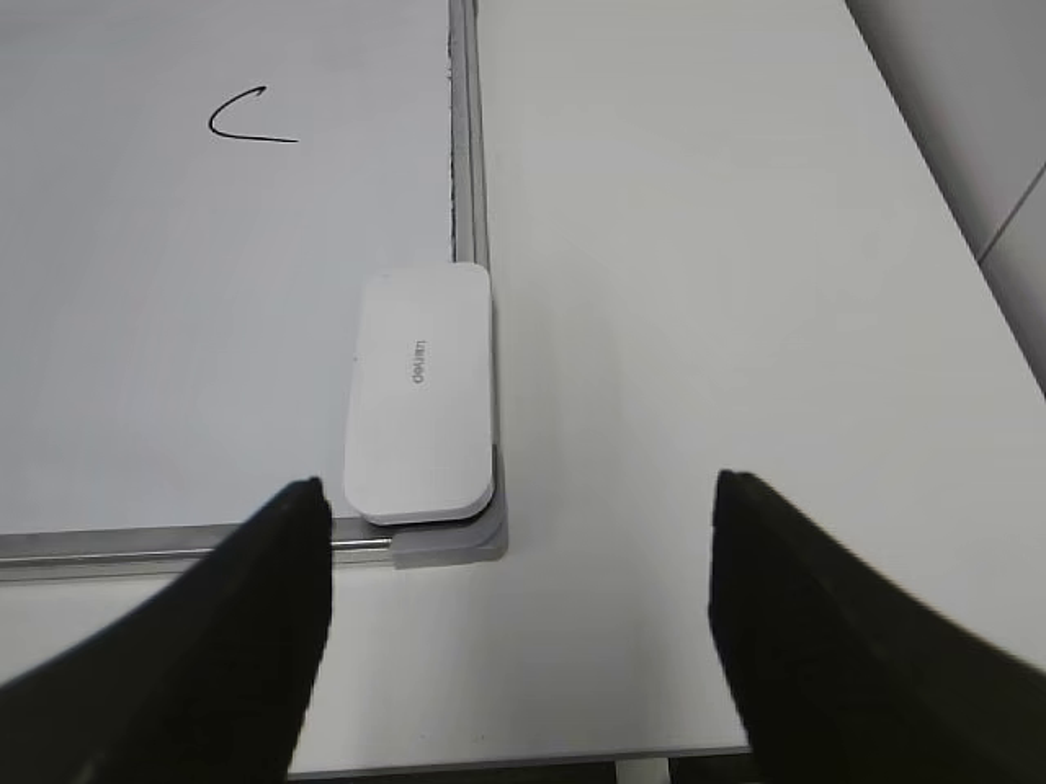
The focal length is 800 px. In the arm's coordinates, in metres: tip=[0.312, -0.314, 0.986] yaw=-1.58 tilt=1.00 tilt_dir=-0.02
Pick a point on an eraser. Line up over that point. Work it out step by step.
Eraser: at (420, 394)
Where the gripper would land: (494, 738)
Offset right in the image ≈ -0.032 m
Offset up in the image ≈ 0.124 m
Image right, in the arm's axes = (cos(yaw), sin(yaw)) = (cos(-1.58), sin(-1.58)) = (-0.009, -1.000)
Image up, in the arm's axes = (-sin(yaw), cos(yaw)) = (1.000, -0.009)
Move = offset right × image right + offset up × image up = -0.032 × (-0.009, -1.000) + 0.124 × (1.000, -0.009) = (0.124, 0.031) m
Target = tip + move = (0.312, -0.314) + (0.124, 0.031) = (0.436, -0.283) m
Distance to move = √(0.124² + 0.031²) = 0.128 m
Lined up already (within 0.02 m)? 0.128 ≥ 0.02, so no
